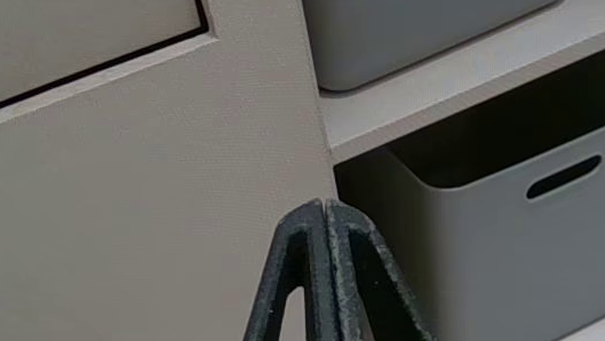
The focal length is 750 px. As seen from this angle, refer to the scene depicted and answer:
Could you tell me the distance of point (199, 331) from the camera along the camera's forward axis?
21.56 inches

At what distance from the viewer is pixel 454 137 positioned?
3.074 ft

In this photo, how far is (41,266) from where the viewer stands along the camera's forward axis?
462mm

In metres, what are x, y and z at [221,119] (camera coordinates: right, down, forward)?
(-0.051, -0.030, 0.462)

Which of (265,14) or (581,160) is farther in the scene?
(581,160)

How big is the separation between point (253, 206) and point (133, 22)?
0.489 ft

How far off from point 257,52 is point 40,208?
0.529ft

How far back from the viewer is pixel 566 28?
62.3 centimetres

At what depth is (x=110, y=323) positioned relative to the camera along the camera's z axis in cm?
50.9

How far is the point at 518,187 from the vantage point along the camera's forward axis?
2.213 ft

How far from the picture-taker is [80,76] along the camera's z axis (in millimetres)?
430

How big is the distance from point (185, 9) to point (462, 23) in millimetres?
249

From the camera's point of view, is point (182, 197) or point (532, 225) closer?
point (182, 197)

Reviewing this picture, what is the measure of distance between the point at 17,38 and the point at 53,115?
4.4 cm

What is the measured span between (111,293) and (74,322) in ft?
0.108

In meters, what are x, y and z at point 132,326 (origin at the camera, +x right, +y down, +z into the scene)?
(-0.123, 0.112, 0.518)

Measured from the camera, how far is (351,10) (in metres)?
0.536

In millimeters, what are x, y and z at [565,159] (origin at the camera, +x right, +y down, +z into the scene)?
(233, -8, 681)

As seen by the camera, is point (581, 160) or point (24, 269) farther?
point (581, 160)

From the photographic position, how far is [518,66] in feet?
1.935

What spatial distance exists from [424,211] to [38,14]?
393 millimetres
